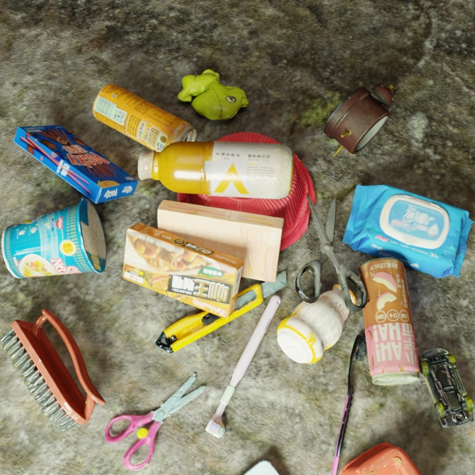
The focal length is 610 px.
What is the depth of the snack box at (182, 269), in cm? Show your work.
Endpoints: (124, 248), (238, 291)
Physical size ≈ 15.1 cm
Size in pixels = √((238 − 124)² + (291 − 248)²) = 122 px
Distance from the camera = focal length × physical size ÷ size in pixels = 610 × 15.1 ÷ 122 = 75.5 cm
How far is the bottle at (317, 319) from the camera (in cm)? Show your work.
Endpoints: (279, 346), (340, 287)
Physical size ≈ 10.3 cm
Size in pixels = √((340 − 279)² + (346 − 287)²) = 85 px
Distance from the camera = focal length × physical size ÷ size in pixels = 610 × 10.3 ÷ 85 = 73.9 cm
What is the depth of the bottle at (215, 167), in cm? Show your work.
Endpoints: (137, 165), (292, 172)
Physical size ≈ 19.1 cm
Size in pixels = √((292 − 137)² + (172 − 165)²) = 155 px
Distance from the camera = focal length × physical size ÷ size in pixels = 610 × 19.1 ÷ 155 = 75.2 cm
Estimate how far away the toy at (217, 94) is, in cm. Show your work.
Endpoints: (183, 77), (237, 112)
Physical size ≈ 9.5 cm
Size in pixels = √((237 − 183)² + (112 − 77)²) = 64 px
Distance from the camera = focal length × physical size ÷ size in pixels = 610 × 9.5 ÷ 64 = 90.5 cm
